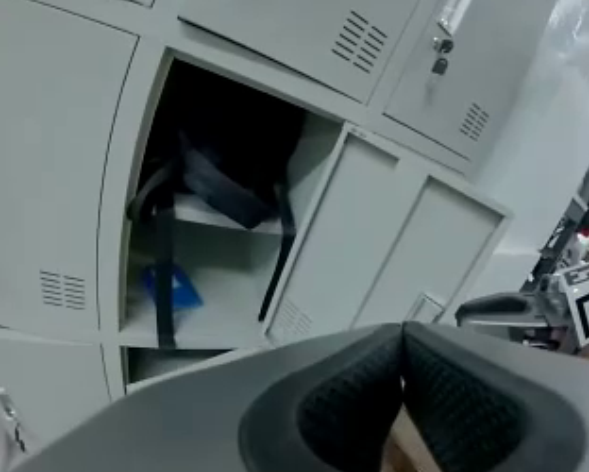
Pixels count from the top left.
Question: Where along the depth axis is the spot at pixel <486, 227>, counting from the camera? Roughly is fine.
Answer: 27 centimetres

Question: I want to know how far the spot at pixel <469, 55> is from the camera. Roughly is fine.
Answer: 36 centimetres

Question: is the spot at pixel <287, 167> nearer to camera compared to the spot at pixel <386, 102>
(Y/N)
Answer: N

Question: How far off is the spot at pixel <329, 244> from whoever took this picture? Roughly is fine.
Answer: 44 centimetres

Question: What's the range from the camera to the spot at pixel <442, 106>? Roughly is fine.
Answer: 40 centimetres

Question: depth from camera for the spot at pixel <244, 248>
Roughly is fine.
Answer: 75 centimetres

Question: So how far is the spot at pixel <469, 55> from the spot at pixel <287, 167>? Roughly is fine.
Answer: 41 centimetres

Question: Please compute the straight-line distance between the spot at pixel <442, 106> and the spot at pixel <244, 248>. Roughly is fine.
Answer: 56 centimetres

